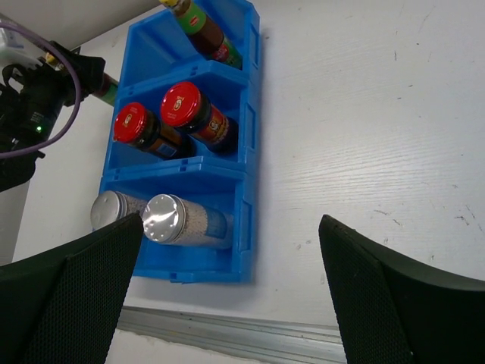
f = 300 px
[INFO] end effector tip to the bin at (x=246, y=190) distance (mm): 278
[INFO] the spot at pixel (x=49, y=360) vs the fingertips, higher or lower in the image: lower
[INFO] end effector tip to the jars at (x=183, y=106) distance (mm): 291
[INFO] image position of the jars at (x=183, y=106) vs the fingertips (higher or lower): higher
